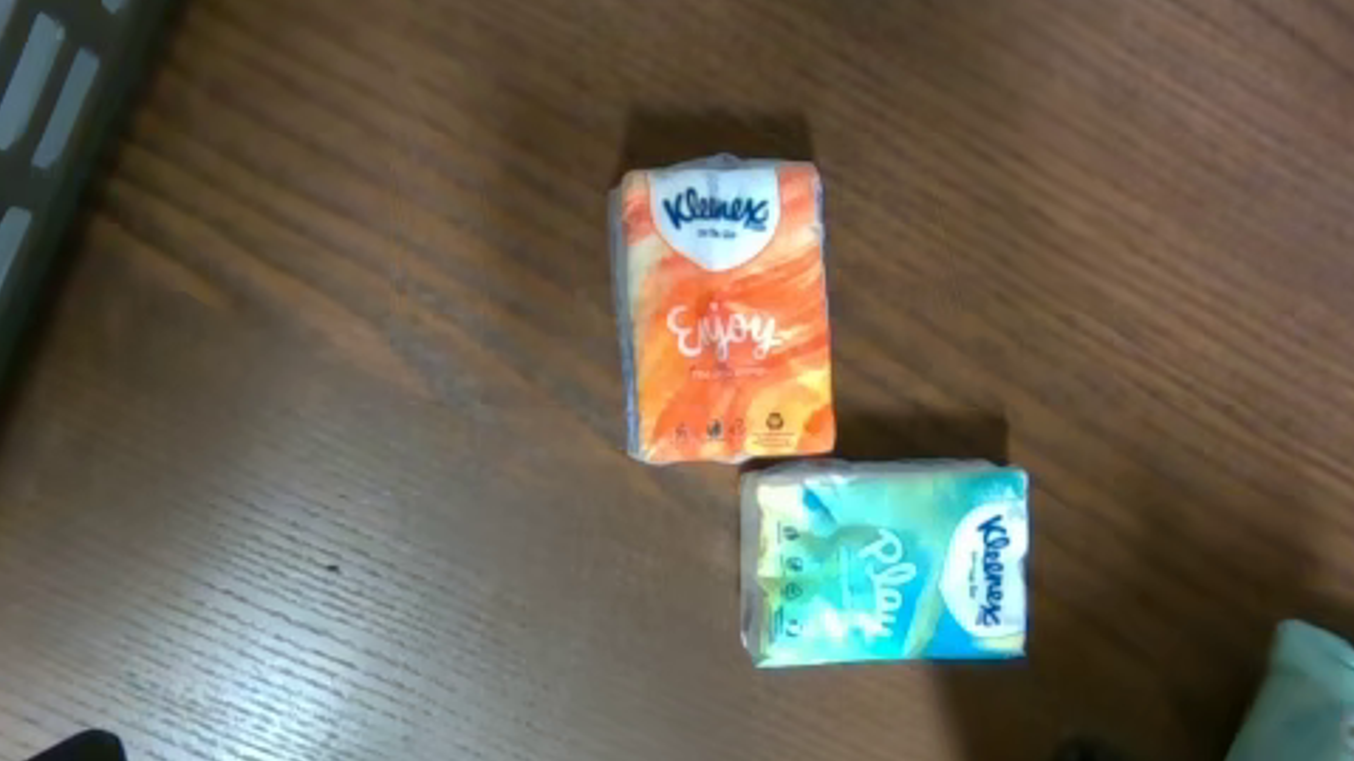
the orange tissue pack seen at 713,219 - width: 54 millimeters
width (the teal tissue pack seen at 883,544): 51 millimeters
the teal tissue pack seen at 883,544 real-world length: 74 millimeters
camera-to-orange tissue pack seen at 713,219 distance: 229 millimeters
